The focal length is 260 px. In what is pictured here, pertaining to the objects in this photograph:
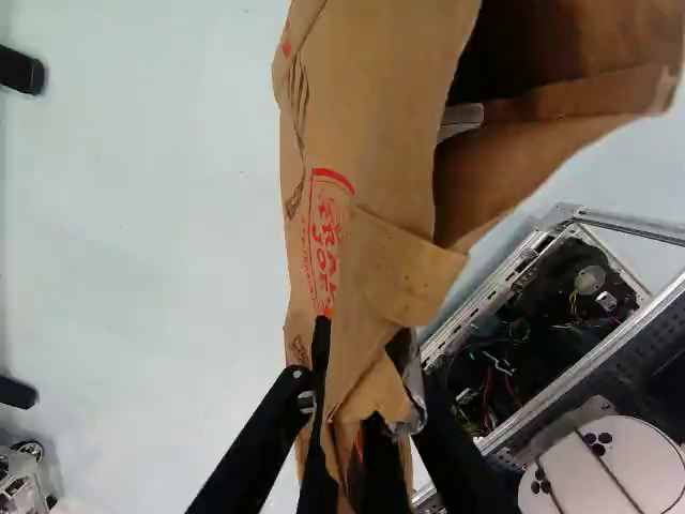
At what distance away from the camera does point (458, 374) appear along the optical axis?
1.736 ft

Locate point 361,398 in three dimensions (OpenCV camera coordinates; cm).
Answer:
(0.3, 4.9, 9.6)

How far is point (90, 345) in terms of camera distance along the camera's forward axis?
2.161ft

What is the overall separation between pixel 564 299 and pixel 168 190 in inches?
31.49

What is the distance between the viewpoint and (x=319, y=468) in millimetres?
86

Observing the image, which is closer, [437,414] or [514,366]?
[437,414]

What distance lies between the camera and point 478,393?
0.51m

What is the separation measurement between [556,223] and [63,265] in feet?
3.52

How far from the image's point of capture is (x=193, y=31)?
0.44 m

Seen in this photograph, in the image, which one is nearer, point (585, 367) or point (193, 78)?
point (585, 367)

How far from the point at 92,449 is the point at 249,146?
108.9cm

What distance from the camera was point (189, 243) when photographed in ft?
1.86

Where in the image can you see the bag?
(369,139)

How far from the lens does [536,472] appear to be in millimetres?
266

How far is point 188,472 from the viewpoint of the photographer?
0.82 meters

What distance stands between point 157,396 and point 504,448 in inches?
33.58

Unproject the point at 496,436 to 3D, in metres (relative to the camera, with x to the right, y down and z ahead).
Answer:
(0.190, 0.225, 0.335)

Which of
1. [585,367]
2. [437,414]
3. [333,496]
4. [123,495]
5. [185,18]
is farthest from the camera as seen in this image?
[123,495]
